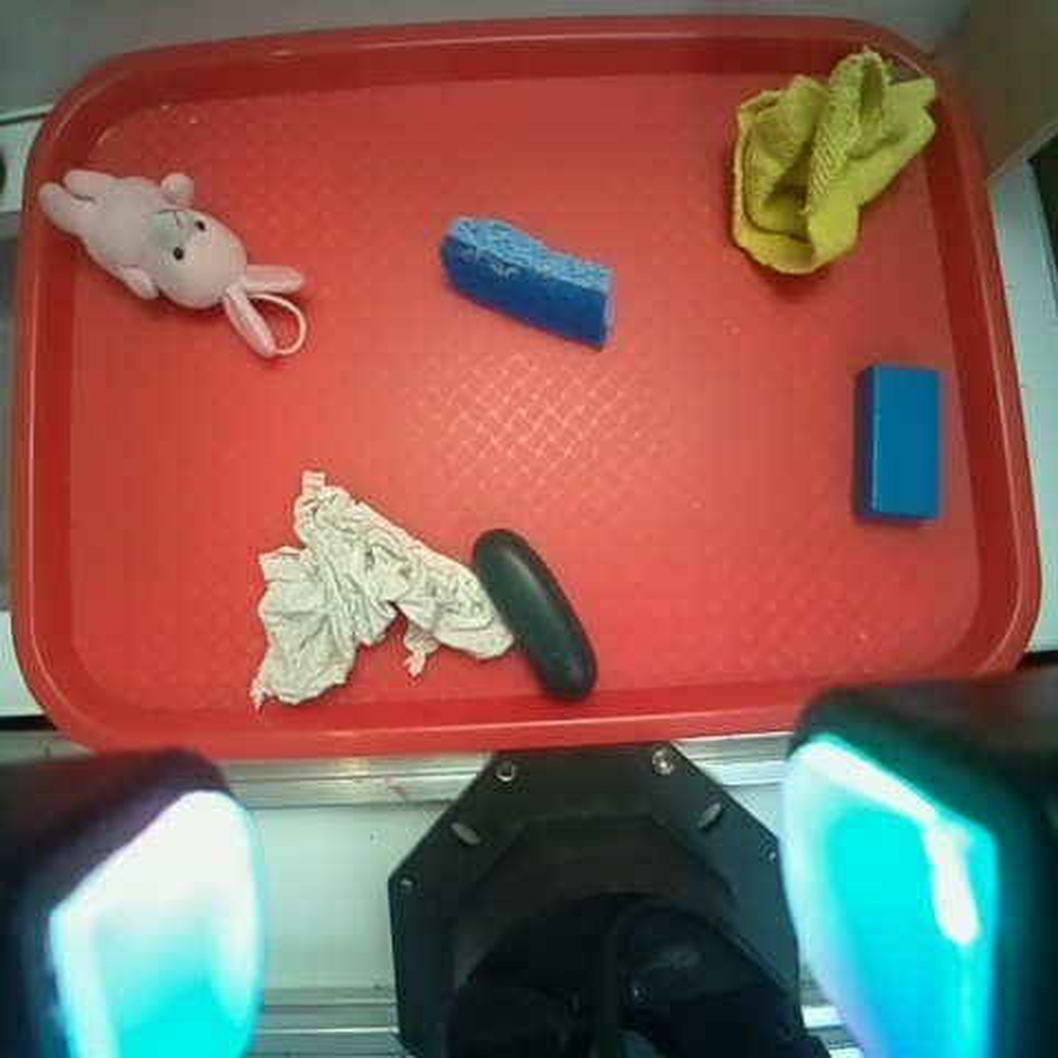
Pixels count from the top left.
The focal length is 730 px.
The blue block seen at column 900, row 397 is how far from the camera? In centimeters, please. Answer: 30.9 centimeters
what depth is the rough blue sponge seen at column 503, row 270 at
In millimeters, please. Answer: 301 millimeters
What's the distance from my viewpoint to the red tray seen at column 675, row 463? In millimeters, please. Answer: 314 millimeters
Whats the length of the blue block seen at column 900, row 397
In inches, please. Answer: 2.6 inches
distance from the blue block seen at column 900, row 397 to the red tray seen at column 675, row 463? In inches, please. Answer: 4.0 inches
